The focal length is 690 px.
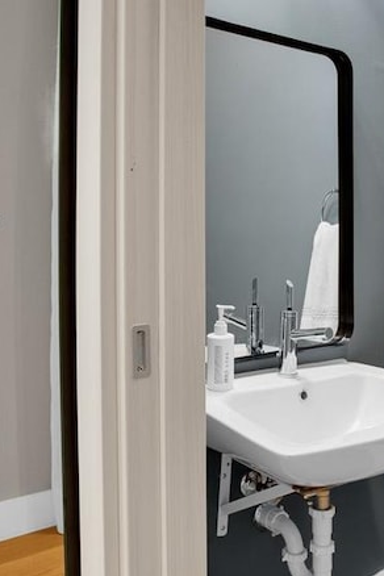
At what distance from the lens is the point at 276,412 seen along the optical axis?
63.5 inches

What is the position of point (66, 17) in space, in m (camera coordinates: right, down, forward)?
(-0.17, -0.36, 0.90)

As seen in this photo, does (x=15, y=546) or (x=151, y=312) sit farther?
(x=15, y=546)

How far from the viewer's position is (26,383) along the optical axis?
3.60ft

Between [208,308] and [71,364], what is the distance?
0.72 m

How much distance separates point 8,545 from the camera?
1241 millimetres

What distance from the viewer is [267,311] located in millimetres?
1736

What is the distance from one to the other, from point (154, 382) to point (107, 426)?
0.08 m

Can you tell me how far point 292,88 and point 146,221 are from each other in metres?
1.02

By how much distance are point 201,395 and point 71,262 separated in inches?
9.7

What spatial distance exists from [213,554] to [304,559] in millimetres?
214

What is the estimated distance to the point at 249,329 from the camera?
5.61 ft

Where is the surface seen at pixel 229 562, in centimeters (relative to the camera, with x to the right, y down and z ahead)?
(9, 65, 171)

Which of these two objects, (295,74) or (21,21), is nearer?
(21,21)

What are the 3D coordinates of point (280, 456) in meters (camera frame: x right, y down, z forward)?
(0.16, 0.29, 1.23)

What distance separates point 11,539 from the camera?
1233 millimetres

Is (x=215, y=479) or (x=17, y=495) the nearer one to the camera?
(x=17, y=495)

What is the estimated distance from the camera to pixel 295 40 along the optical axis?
67.6 inches

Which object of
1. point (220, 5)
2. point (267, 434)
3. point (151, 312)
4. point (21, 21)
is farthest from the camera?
point (220, 5)

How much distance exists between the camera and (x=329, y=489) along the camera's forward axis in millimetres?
1685

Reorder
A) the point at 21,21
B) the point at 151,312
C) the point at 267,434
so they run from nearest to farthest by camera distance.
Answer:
the point at 151,312, the point at 21,21, the point at 267,434

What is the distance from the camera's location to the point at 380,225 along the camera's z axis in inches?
77.0

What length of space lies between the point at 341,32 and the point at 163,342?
1286 mm
